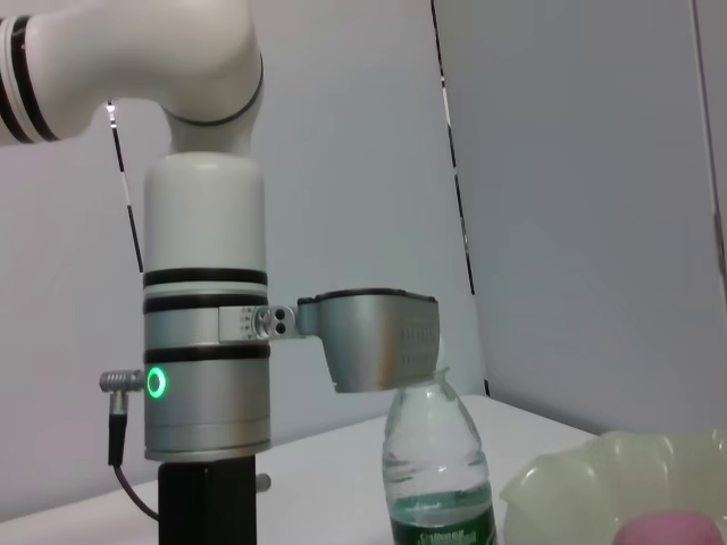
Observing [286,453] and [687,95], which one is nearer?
[687,95]

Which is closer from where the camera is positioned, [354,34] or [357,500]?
[357,500]

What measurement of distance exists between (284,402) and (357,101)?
377 mm

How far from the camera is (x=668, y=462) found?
1.685ft

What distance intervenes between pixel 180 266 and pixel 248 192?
5.0cm

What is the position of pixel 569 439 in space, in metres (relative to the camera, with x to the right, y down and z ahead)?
(0.200, 0.168, 0.699)

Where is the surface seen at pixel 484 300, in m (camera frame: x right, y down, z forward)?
(0.146, 0.034, 0.884)

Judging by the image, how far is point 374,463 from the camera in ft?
2.338

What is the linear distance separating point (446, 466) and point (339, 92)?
1.875 feet

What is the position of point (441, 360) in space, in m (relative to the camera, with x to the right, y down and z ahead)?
(0.039, 0.049, 0.388)

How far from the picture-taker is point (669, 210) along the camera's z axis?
1.877 feet

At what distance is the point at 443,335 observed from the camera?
2.945ft

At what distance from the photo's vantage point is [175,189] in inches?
12.79

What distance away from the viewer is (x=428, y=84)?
0.874 m

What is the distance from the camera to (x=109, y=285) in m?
0.756

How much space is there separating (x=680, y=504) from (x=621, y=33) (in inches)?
14.89

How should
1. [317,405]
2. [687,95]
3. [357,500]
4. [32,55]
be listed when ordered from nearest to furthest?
1. [32,55]
2. [687,95]
3. [357,500]
4. [317,405]

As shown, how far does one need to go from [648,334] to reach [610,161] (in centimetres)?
15.9

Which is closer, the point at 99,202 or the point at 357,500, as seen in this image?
the point at 357,500

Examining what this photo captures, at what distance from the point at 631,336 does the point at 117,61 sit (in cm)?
50.8

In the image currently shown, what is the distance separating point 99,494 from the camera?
0.757 meters

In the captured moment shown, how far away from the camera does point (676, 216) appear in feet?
1.859

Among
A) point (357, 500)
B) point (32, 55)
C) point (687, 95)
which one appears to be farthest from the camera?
point (357, 500)
